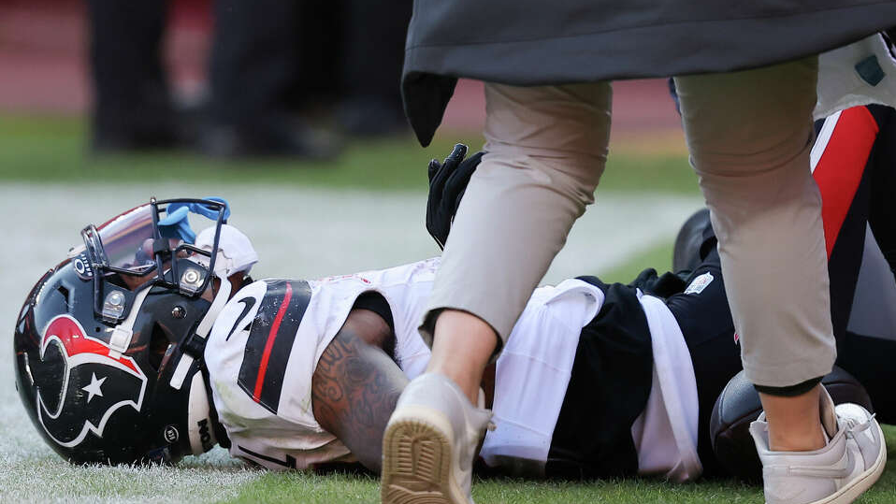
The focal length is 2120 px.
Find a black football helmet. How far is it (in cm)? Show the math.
Location: (124, 338)
Endpoints: (89, 461), (165, 201)
Apparent size = sqrt((165 - 89)**2 + (461 - 201)**2) = 271 px
Actual size ~ 34.1 cm
Depth = focal length * actual size / apparent size = 2120 * 34.1 / 271 = 266.8 cm
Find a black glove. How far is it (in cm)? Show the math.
Location: (448, 190)
Endpoints: (432, 238), (462, 144)
Apparent size = sqrt((462 - 432)**2 + (238 - 144)**2) = 99 px
Actual size ~ 11.8 cm
Depth = focal length * actual size / apparent size = 2120 * 11.8 / 99 = 252.7 cm
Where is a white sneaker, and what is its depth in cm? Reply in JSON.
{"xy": [431, 453], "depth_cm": 216.0}
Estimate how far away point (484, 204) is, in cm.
224.1
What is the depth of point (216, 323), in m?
2.62
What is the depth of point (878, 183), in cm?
268.9
